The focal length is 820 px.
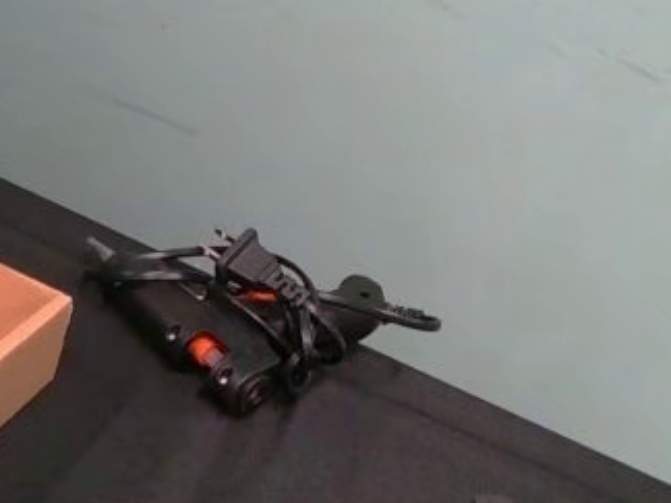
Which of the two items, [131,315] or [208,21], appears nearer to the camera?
[131,315]

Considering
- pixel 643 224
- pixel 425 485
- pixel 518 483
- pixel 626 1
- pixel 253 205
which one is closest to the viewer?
pixel 425 485

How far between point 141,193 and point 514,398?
1.285ft

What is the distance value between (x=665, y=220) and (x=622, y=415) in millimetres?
183

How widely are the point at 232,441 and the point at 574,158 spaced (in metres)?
0.440

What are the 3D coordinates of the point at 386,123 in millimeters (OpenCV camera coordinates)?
(40, -106, 688)

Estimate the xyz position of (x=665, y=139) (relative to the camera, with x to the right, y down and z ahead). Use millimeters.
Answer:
(248, -85, 650)

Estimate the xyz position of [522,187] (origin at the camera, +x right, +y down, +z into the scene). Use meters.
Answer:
(0.150, -0.052, 0.685)

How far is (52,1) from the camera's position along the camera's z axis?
702 millimetres

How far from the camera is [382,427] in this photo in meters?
0.369

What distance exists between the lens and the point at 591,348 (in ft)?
2.386

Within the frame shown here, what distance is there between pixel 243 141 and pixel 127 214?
0.141 meters

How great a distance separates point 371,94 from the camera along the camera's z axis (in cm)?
68.0

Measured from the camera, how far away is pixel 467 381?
764mm

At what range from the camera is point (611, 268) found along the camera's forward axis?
696 millimetres

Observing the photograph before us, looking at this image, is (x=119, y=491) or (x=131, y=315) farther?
(x=131, y=315)

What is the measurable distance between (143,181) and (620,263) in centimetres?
42.0

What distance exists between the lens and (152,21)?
69.2cm

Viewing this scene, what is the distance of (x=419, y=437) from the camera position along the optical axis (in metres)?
0.371

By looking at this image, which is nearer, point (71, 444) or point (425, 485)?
point (71, 444)

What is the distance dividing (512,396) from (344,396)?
418 mm

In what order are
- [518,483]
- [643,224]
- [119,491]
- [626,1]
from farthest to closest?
[643,224], [626,1], [518,483], [119,491]

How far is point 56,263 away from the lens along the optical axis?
38.2cm
